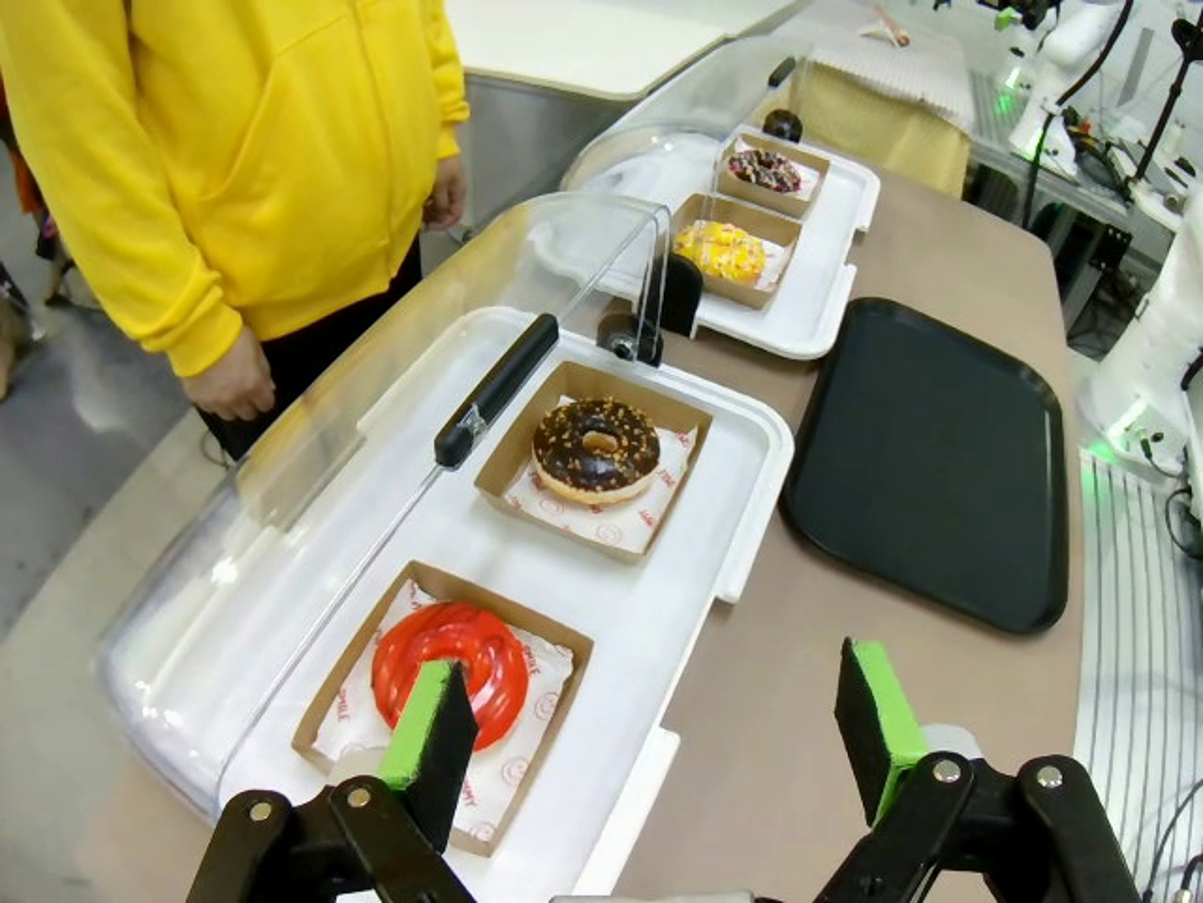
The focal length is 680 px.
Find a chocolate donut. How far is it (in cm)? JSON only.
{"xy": [594, 443], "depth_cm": 49.9}
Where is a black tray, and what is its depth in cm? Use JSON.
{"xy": [925, 478], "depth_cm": 54.0}
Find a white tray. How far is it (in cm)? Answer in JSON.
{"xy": [641, 612], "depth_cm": 44.6}
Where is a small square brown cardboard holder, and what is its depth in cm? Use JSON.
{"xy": [448, 587], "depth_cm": 41.6}
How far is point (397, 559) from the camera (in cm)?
45.5
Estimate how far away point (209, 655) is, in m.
0.256
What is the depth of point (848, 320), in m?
0.660
